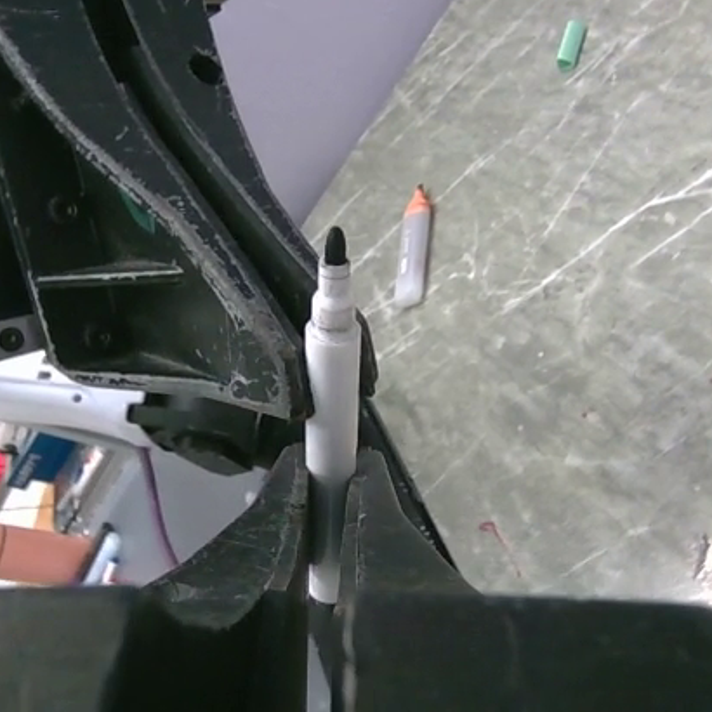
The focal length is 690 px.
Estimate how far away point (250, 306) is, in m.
0.115
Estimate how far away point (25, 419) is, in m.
0.444
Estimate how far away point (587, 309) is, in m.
0.380
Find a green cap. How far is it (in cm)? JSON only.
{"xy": [572, 42], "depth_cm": 45.2}
